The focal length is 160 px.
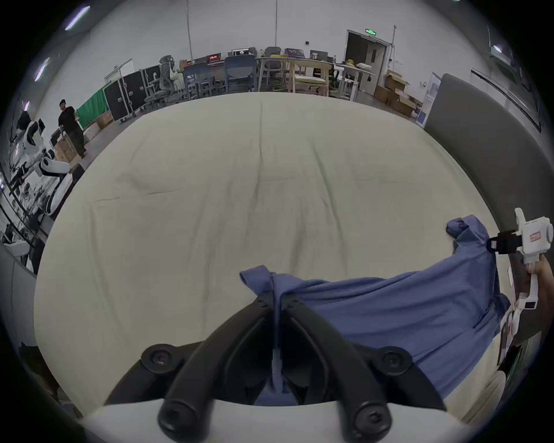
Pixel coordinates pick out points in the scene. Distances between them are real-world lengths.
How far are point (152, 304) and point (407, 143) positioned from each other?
86.2 centimetres

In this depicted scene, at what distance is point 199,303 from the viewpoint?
17.2 centimetres

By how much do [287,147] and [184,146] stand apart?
0.28m

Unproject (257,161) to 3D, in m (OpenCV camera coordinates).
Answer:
(-0.040, -0.124, 0.322)

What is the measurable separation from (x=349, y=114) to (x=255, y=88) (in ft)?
8.88

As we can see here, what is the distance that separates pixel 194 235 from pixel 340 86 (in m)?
3.95

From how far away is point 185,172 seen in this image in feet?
1.01

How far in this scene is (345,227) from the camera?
0.24m

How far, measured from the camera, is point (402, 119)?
0.74 metres

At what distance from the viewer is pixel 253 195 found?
0.882ft

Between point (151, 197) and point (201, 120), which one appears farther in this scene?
point (201, 120)

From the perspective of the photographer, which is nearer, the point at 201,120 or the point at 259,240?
the point at 259,240

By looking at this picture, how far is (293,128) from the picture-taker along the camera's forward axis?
0.42 metres

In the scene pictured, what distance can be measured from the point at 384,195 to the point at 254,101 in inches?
26.58

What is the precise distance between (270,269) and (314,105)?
71.7 cm

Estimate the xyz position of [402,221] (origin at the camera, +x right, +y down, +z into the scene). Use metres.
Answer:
(0.233, -0.002, 0.249)

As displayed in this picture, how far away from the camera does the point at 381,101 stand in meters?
3.62

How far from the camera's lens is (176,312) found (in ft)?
0.53

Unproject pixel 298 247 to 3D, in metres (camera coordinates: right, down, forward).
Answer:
(0.029, 0.034, 0.219)

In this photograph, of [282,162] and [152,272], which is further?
[282,162]

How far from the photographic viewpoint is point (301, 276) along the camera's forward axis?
197mm

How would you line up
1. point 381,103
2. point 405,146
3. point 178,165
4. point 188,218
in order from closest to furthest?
point 188,218
point 178,165
point 405,146
point 381,103

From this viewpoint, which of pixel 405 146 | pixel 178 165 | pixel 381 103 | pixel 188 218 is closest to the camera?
pixel 188 218
